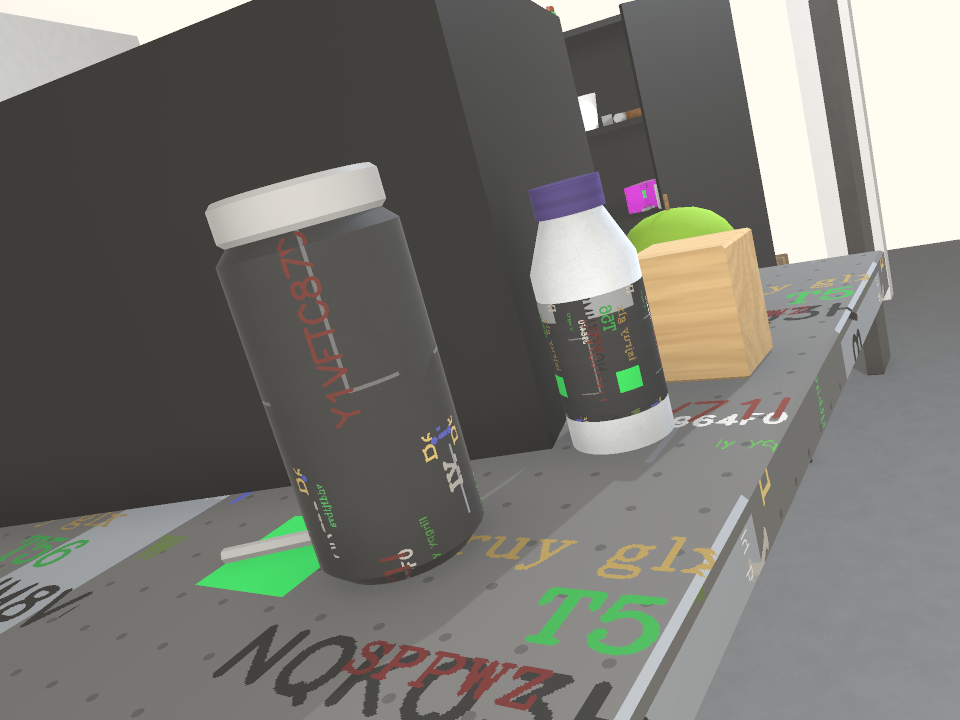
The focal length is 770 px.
Q1. What's the distance from my viewpoint to the jar near (348, 372)? Roughly is fine. Don't use digits.
A1. Twenty-five centimetres

Q2. How distant is the block near (707, 306) from the bottle near (597, 321)? Roughly is fine. Don't use digits.
A2. Eight centimetres

Q3. distance from camera to the bottle near (597, 321)? Roughly is fine. Don't use digits.
A3. Thirty-one centimetres

